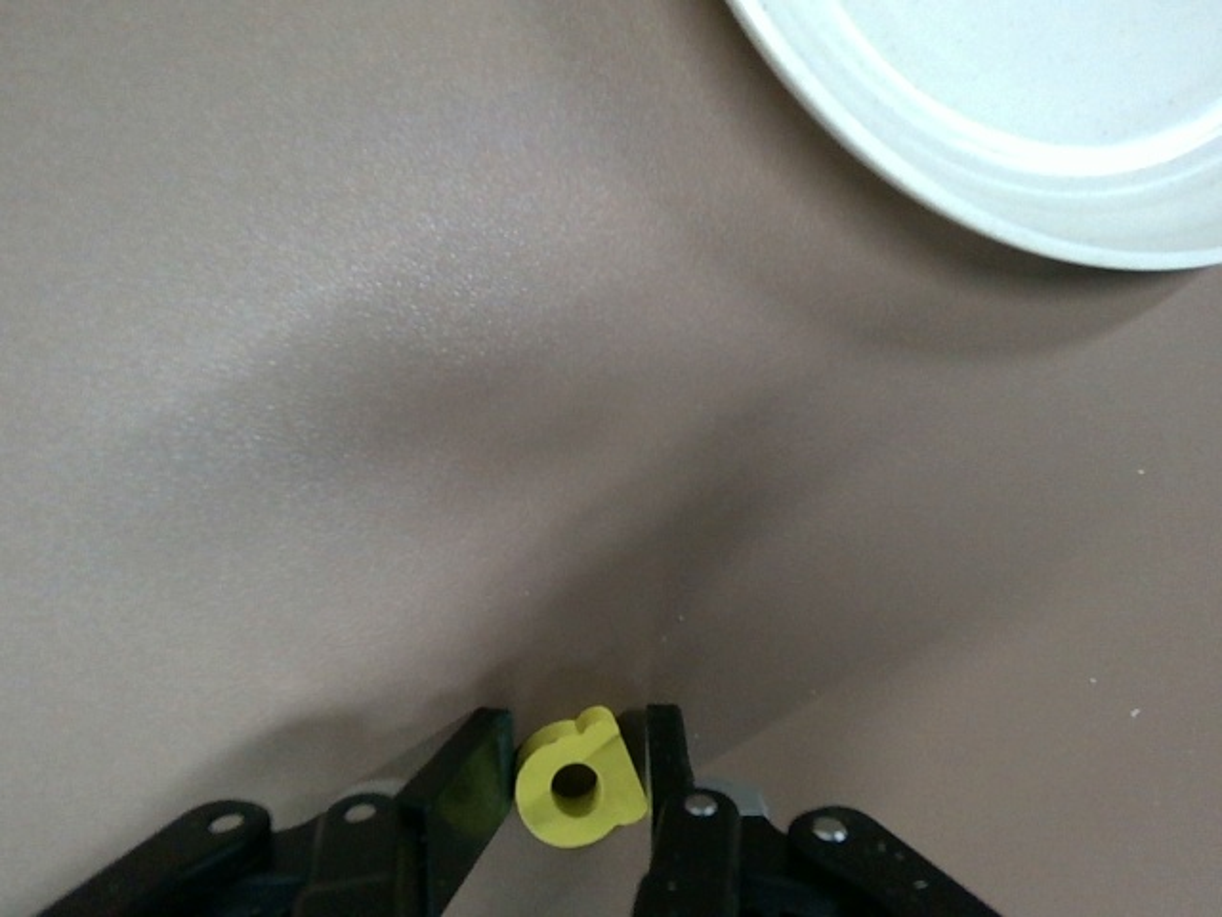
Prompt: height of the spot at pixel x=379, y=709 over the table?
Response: 0.0 cm

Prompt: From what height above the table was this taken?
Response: 15.1 cm

